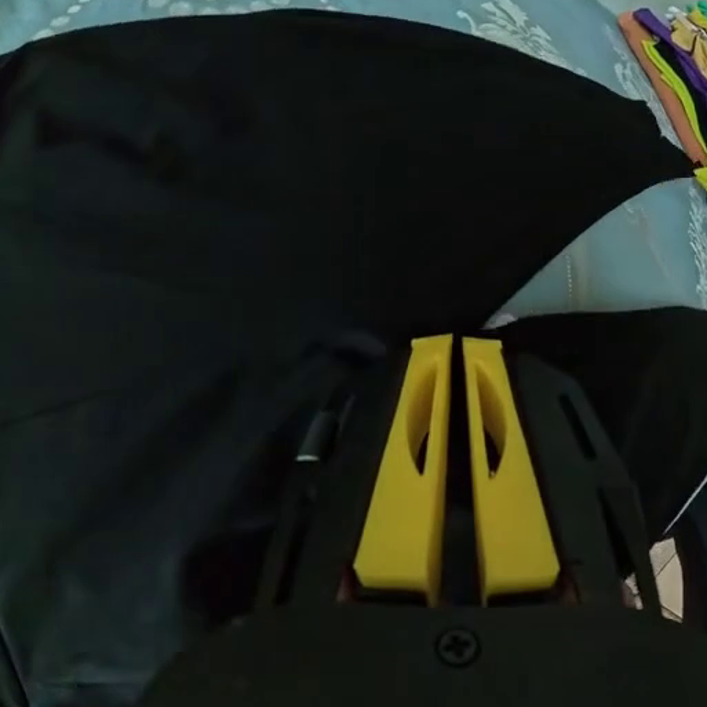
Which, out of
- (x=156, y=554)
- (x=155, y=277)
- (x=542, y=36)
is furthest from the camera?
(x=542, y=36)

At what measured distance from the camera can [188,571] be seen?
0.686 feet

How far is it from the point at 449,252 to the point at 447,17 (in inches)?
16.27

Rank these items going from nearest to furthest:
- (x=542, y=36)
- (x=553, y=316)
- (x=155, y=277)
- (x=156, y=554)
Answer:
(x=156, y=554) < (x=155, y=277) < (x=553, y=316) < (x=542, y=36)

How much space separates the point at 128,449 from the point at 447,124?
42.6 centimetres

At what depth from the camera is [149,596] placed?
0.195 m

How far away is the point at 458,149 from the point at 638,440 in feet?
1.402

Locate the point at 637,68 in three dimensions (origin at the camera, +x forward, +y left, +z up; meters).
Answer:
(0.724, -0.752, 0.847)

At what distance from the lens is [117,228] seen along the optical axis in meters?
0.252

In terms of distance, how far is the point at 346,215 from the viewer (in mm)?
324

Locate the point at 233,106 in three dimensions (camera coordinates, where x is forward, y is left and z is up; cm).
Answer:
(29.8, 11.5, 20.9)

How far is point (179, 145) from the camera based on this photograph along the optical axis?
0.278m

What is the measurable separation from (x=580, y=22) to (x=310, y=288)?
1019mm

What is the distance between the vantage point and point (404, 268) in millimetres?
337

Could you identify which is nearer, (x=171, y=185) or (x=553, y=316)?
(x=171, y=185)

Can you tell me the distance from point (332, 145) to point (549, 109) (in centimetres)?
38.7

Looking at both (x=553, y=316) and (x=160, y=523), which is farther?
(x=553, y=316)

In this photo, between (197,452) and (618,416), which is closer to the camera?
(197,452)

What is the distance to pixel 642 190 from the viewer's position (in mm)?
545

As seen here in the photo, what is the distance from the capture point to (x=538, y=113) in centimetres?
45.8

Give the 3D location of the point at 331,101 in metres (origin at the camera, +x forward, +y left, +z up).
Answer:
(0.335, 0.033, 0.241)

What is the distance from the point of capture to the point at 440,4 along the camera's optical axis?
1.451ft

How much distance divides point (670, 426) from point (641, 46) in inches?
44.47
